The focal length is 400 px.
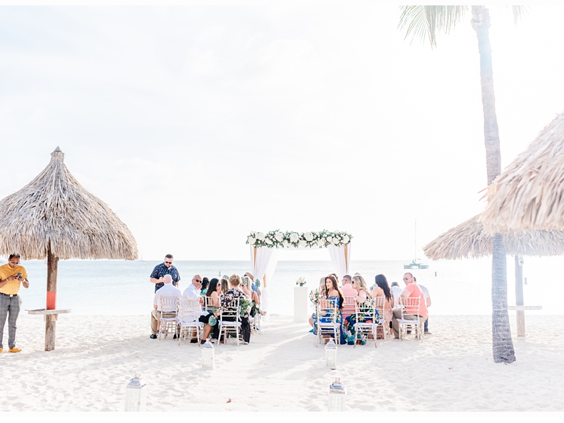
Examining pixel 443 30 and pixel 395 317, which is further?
pixel 395 317

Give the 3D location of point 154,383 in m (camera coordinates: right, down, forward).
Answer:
(-1.67, 2.26, 5.35)

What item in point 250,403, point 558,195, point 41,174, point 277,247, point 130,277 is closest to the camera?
point 558,195

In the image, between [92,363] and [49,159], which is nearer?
[92,363]

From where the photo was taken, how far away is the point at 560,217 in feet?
11.3

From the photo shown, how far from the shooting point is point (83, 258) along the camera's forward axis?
7.76m

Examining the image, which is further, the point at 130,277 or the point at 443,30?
the point at 130,277

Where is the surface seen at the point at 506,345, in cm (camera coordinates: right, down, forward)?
(359, 213, 636)

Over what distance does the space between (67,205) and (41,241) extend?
33.7 inches

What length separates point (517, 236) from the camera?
868 cm

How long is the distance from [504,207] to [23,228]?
25.2ft

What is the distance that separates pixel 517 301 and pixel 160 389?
26.3ft

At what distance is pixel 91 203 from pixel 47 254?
125 centimetres

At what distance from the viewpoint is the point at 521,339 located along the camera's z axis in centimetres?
853

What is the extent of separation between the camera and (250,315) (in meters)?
9.36

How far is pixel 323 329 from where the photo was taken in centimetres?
824

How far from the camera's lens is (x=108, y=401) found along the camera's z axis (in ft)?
15.2

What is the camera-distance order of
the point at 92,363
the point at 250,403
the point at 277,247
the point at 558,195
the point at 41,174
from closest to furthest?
the point at 558,195
the point at 250,403
the point at 92,363
the point at 41,174
the point at 277,247

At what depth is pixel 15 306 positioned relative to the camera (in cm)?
743

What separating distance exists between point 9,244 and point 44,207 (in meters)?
0.86

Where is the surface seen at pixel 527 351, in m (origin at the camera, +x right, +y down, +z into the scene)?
(4.48, 2.56, 7.25)

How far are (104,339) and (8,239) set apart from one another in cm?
290

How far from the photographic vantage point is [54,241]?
7.53m
